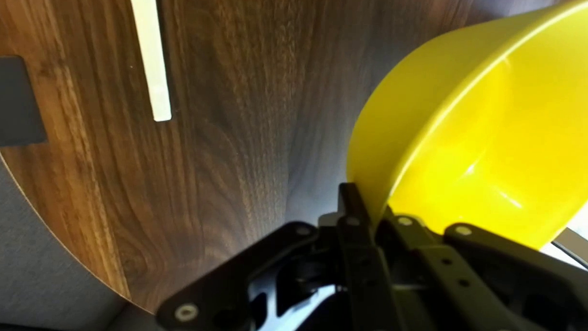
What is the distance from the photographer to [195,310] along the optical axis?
84mm

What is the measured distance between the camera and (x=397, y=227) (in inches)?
4.87

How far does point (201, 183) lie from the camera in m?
0.268

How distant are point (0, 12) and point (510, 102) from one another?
0.890ft

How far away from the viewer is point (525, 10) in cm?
32.0

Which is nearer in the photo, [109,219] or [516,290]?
[516,290]

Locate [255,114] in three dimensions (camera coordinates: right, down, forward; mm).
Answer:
(-28, -37, 257)

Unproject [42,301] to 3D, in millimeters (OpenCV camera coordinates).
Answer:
(-715, 387, 1000)

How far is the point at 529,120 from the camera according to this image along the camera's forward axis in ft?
0.680

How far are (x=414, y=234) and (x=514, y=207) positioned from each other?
141 millimetres

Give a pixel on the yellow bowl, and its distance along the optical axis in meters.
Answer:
[406, 110], 0.133 meters

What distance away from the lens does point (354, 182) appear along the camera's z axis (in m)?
0.164

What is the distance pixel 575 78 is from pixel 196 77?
0.687 ft

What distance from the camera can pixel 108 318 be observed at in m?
1.157

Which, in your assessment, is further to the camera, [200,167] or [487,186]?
[200,167]

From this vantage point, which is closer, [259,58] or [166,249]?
[259,58]

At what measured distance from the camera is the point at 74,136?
0.697ft

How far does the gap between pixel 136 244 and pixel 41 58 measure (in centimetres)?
14.7
